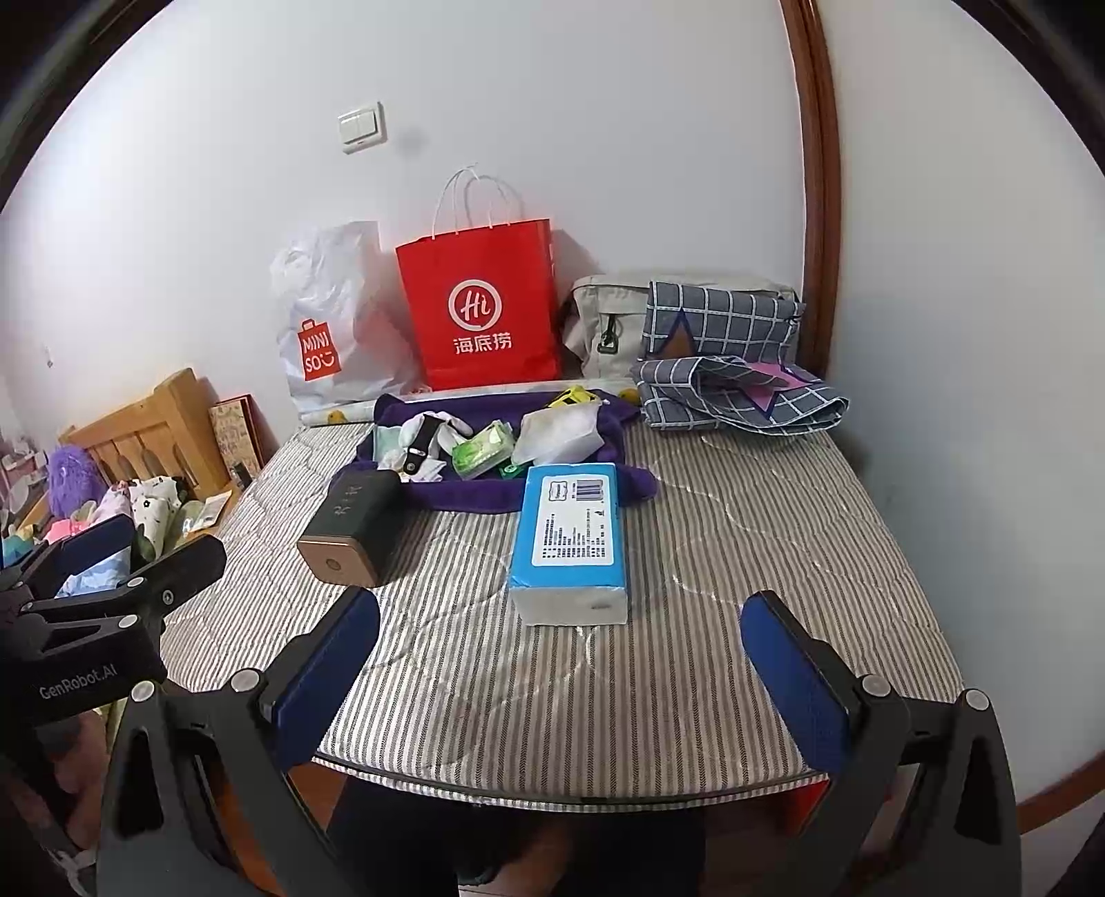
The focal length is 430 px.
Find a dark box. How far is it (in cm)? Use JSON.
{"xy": [353, 528], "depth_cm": 37.3}
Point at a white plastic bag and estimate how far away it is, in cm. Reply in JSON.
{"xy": [325, 325], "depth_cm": 58.7}
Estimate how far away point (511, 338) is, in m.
0.65
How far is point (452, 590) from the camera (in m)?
0.39
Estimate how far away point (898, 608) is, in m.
0.30
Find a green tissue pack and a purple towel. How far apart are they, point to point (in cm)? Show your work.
Green tissue pack: pixel (482, 449), depth: about 51.0 cm
Purple towel: pixel (477, 494), depth: about 45.8 cm
Offset across the image: about 5.2 cm
Depth offset = 51.0 - 45.8 = 5.2 cm
Total distance = sqrt(offset across the image^2 + depth offset^2) = sqrt(5.2^2 + 5.2^2) = 7.4 cm
